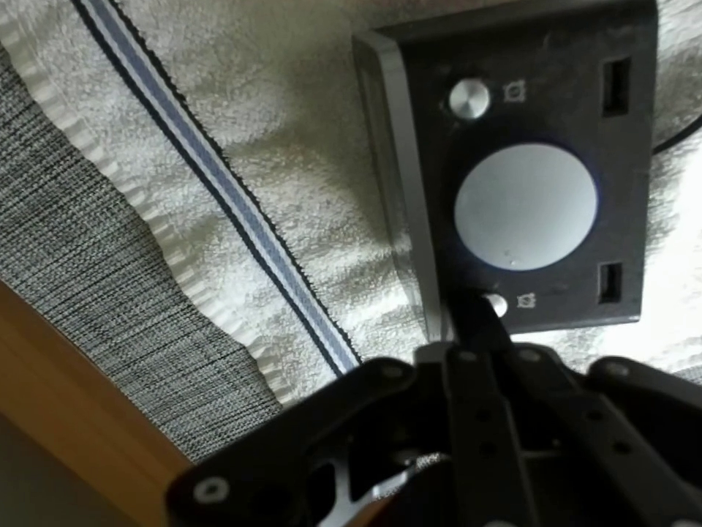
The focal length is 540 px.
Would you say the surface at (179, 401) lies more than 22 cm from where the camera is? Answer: Yes.
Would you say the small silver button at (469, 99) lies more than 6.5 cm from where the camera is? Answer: Yes.
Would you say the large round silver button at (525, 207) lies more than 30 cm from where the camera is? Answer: No.
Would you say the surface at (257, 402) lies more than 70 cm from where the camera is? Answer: No.
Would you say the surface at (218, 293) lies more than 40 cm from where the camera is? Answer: No.
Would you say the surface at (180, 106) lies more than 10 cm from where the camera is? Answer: Yes.
